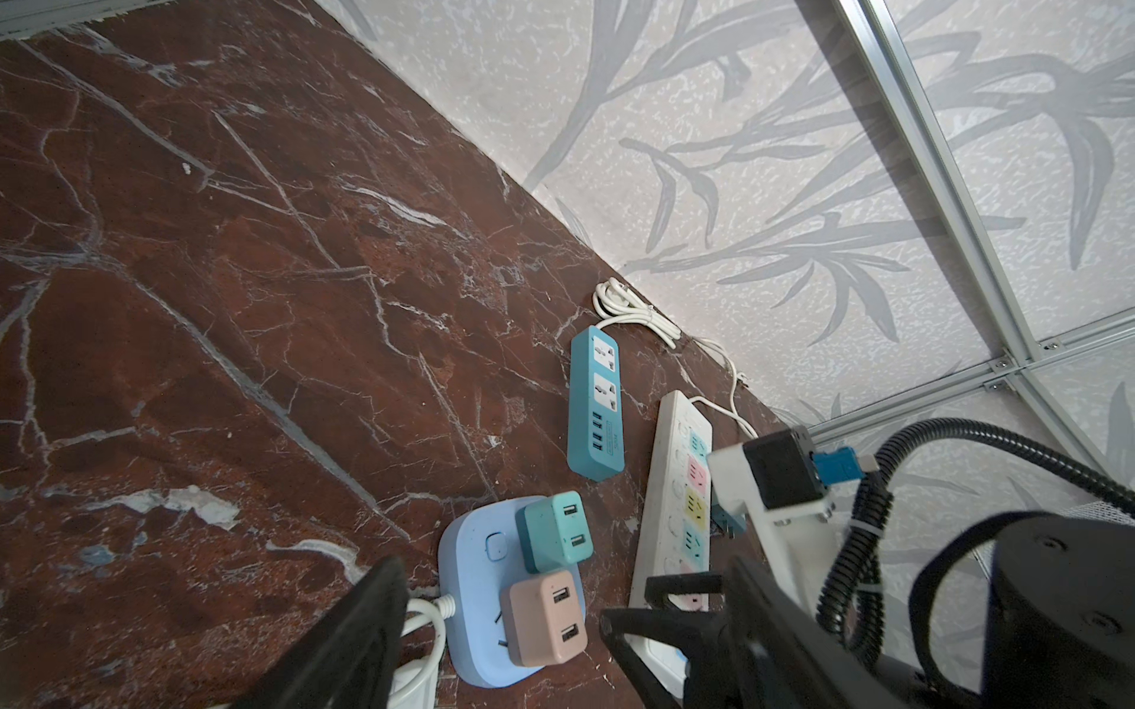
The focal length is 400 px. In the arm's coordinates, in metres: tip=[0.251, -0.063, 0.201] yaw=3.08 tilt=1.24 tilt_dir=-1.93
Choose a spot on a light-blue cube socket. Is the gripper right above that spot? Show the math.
Light-blue cube socket: at (553, 530)
Where the gripper would land: (315, 642)
Gap right in the picture ≈ 0.105 m
Gap up in the picture ≈ 0.058 m
Picture right, in the arm's axes = (cos(yaw), sin(yaw)) = (cos(3.08), sin(3.08)) = (-0.998, 0.062)
Picture up, in the arm's axes = (-sin(yaw), cos(yaw)) = (-0.062, -0.998)
Move = gap right × picture right + gap up × picture up = 0.105 × (-0.998, 0.062) + 0.058 × (-0.062, -0.998) = (-0.108, -0.051) m
Target = tip + move = (0.251, -0.063) + (-0.108, -0.051) = (0.143, -0.114) m
Distance to move = √((-0.108)² + (-0.051)²) = 0.119 m
Lined up (within 0.02 m)? 0.119 ≥ 0.02, so no
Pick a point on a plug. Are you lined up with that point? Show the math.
Plug: at (545, 633)
Where the gripper would land: (315, 642)
Gap right in the picture ≈ 0.098 m
Gap up in the picture ≈ 0.004 m
Picture right, in the arm's axes = (cos(yaw), sin(yaw)) = (cos(3.08), sin(3.08)) = (-0.998, 0.062)
Picture up, in the arm's axes = (-sin(yaw), cos(yaw)) = (-0.062, -0.998)
Move = gap right × picture right + gap up × picture up = 0.098 × (-0.998, 0.062) + 0.004 × (-0.062, -0.998) = (-0.098, 0.002) m
Target = tip + move = (0.251, -0.063) + (-0.098, 0.002) = (0.153, -0.061) m
Distance to move = √((-0.098)² + 0.002²) = 0.098 m
Lined up (within 0.02 m)? 0.098 ≥ 0.02, so no
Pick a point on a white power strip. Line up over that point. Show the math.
White power strip: at (675, 515)
Where the gripper would land: (315, 642)
Gap right in the picture ≈ 0.300 m
Gap up in the picture ≈ 0.113 m
Picture right, in the arm's axes = (cos(yaw), sin(yaw)) = (cos(3.08), sin(3.08)) = (-0.998, 0.062)
Picture up, in the arm's axes = (-sin(yaw), cos(yaw)) = (-0.062, -0.998)
Move = gap right × picture right + gap up × picture up = 0.300 × (-0.998, 0.062) + 0.113 × (-0.062, -0.998) = (-0.306, -0.094) m
Target = tip + move = (0.251, -0.063) + (-0.306, -0.094) = (-0.055, -0.157) m
Distance to move = √((-0.306)² + (-0.094)²) = 0.320 m
Lined up before moving (within 0.02 m)? 0.320 ≥ 0.02, so no
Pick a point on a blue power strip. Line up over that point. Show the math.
Blue power strip: at (593, 392)
Where the gripper would land: (315, 642)
Gap right in the picture ≈ 0.186 m
Gap up in the picture ≈ 0.207 m
Picture right, in the arm's axes = (cos(yaw), sin(yaw)) = (cos(3.08), sin(3.08)) = (-0.998, 0.062)
Picture up, in the arm's axes = (-sin(yaw), cos(yaw)) = (-0.062, -0.998)
Move = gap right × picture right + gap up × picture up = 0.186 × (-0.998, 0.062) + 0.207 × (-0.062, -0.998) = (-0.198, -0.195) m
Target = tip + move = (0.251, -0.063) + (-0.198, -0.195) = (0.053, -0.258) m
Distance to move = √((-0.198)² + (-0.195)²) = 0.278 m
Lined up before moving (within 0.02 m)? 0.278 ≥ 0.02, so no
